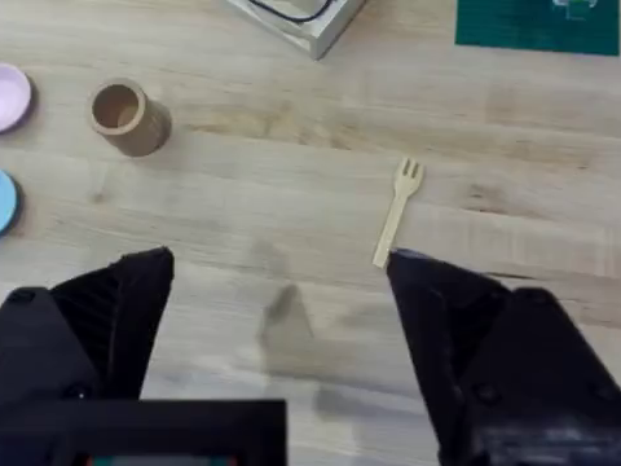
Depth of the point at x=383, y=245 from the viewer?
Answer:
0.457m
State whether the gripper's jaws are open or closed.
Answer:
The gripper's jaws are open.
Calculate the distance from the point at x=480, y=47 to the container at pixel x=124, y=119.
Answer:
0.371m
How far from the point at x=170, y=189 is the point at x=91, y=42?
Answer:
0.195m
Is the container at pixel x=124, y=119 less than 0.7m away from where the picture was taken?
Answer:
yes
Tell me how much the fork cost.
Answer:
Can't tell from the photo.
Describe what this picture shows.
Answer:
A black gripper is held over a light wooden surface with a small fork, a round wooden cup, pink and blue round items at the left edge, and a white object and a green panel at the top.
